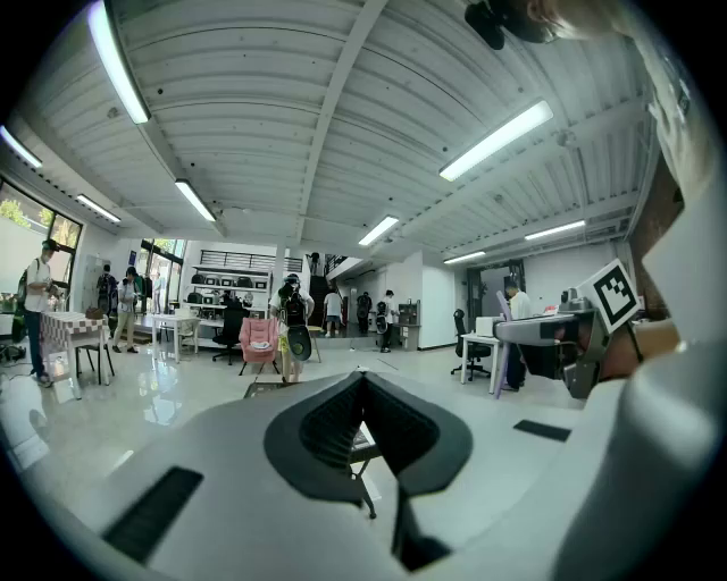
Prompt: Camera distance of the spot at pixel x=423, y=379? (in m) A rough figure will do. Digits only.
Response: 2.51

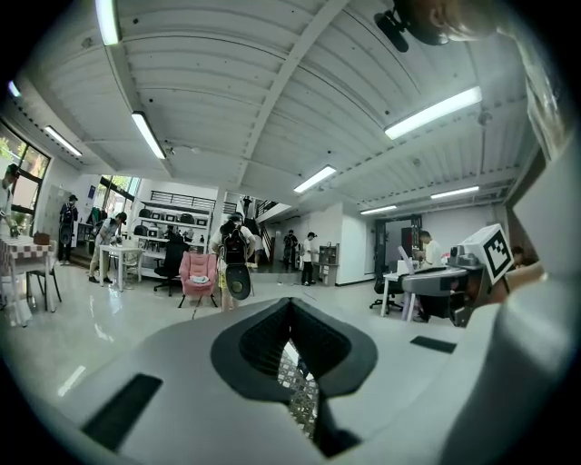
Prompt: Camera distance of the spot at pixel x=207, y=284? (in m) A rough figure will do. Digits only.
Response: 1.93

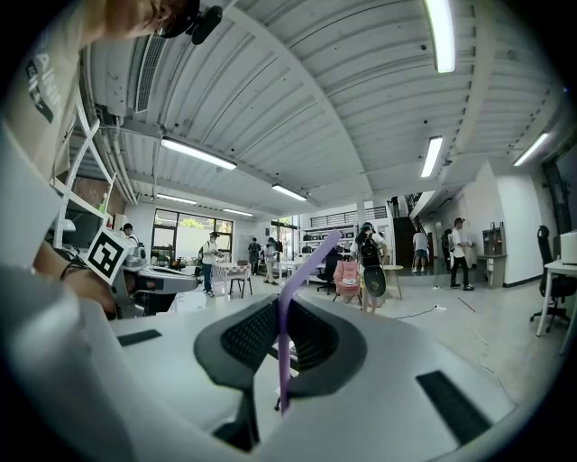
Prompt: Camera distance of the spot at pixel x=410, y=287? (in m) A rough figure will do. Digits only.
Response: 2.76

